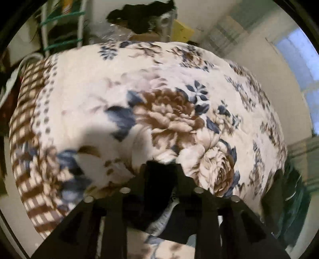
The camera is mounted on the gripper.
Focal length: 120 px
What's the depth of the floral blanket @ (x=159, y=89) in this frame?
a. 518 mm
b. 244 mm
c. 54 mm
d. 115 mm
b.
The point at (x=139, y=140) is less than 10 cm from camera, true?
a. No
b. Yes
a.
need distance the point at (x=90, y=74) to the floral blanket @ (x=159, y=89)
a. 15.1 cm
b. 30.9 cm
a.
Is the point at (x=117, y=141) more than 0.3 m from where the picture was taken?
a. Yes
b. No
b.
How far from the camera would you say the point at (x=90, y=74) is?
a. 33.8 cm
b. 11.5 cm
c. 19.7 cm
c.
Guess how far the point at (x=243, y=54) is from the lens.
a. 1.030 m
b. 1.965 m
a.
